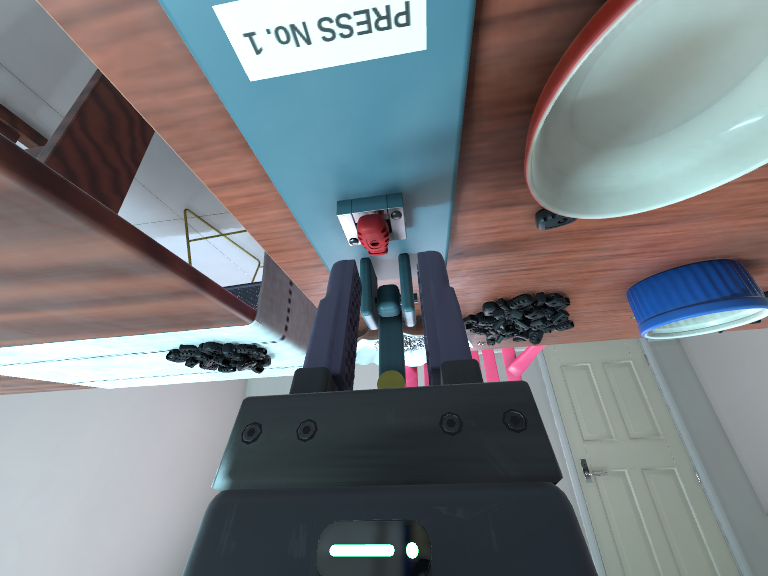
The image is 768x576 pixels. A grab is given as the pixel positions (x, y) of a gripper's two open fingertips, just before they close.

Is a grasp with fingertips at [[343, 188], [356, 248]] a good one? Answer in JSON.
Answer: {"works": false, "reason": "blocked"}

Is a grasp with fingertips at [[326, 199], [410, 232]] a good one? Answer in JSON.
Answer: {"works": false, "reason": "blocked"}

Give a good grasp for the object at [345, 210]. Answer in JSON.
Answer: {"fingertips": [[323, 227], [425, 214]]}

